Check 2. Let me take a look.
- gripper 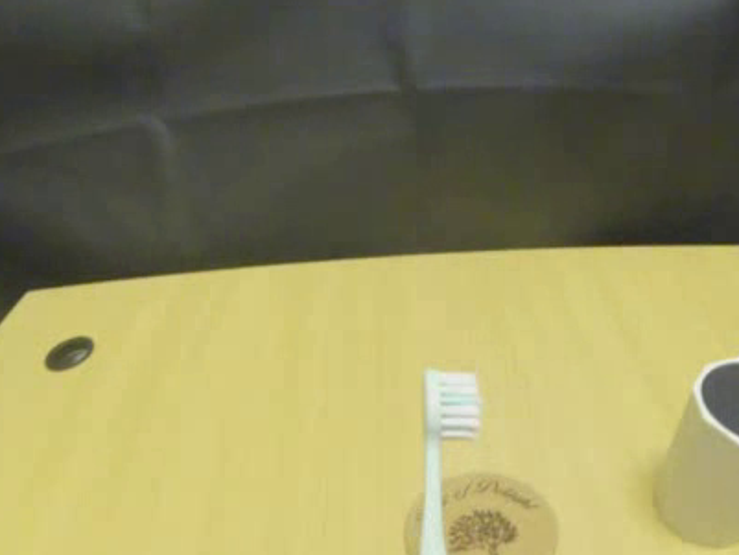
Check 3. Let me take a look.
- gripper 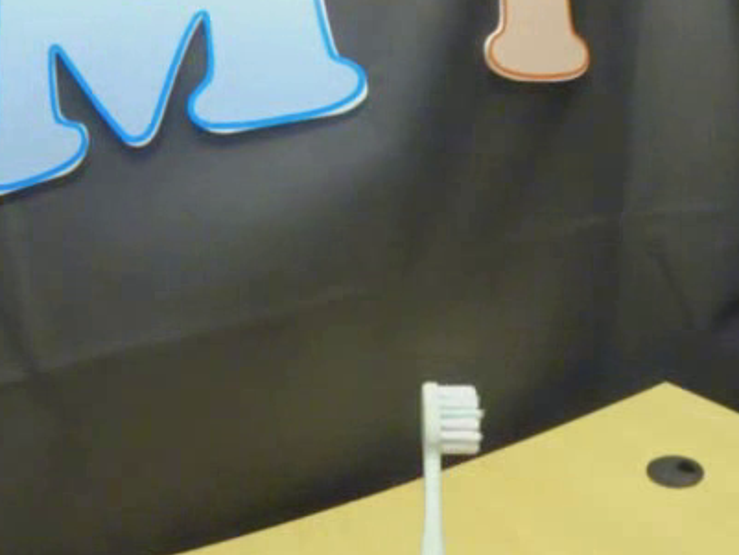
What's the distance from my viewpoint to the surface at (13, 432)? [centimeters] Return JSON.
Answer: {"result_cm": 49.5}
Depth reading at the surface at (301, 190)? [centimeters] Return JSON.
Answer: {"result_cm": 57.1}
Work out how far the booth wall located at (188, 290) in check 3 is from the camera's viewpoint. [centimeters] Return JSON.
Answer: {"result_cm": 54.9}
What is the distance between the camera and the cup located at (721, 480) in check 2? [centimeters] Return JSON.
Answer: {"result_cm": 26.2}
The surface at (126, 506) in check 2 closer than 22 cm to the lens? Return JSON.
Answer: {"result": false}
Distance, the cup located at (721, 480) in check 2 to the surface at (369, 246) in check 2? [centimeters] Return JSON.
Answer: {"result_cm": 56.7}
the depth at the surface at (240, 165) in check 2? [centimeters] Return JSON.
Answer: {"result_cm": 71.9}
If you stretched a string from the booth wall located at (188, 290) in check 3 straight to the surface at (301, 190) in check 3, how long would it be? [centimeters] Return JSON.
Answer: {"result_cm": 15.2}
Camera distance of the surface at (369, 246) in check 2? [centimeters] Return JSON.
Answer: {"result_cm": 76.8}
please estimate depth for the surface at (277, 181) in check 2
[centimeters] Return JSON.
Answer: {"result_cm": 72.9}
